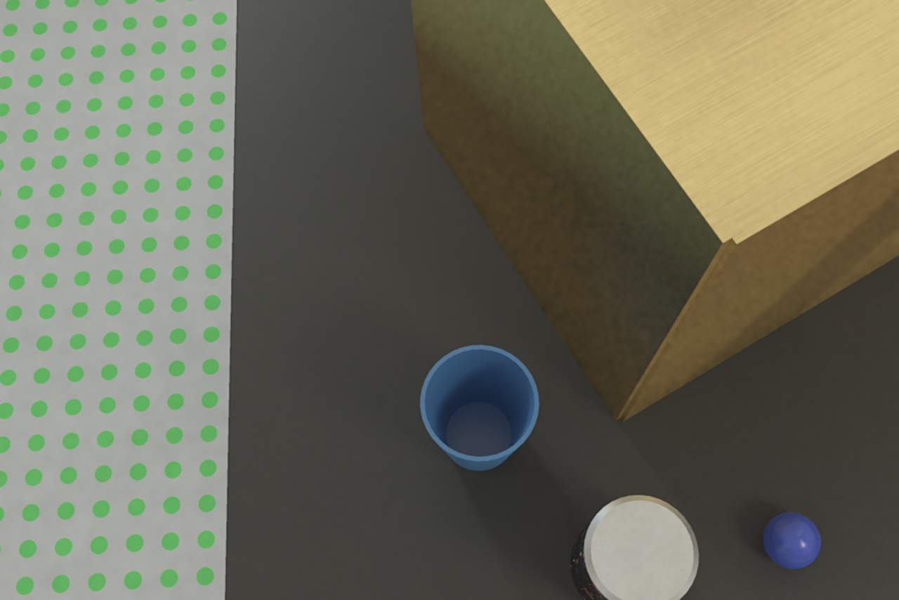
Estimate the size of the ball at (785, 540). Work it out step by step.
True span ≈ 3.8 cm
Edges: (763, 540), (819, 540)
Span in the image = 819 - 763 = 56 px
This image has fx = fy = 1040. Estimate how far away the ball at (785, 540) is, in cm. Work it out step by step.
Distance = focal length · true span / span in the image = 1040 · 3.8 / 56 = 70.6 cm
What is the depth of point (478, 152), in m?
0.763
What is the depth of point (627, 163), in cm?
51.1
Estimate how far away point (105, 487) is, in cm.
169.4
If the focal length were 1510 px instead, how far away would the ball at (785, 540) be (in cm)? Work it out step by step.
Distance = focal length · true span / span in the image = 1510 · 3.8 / 56 = 102.5 cm
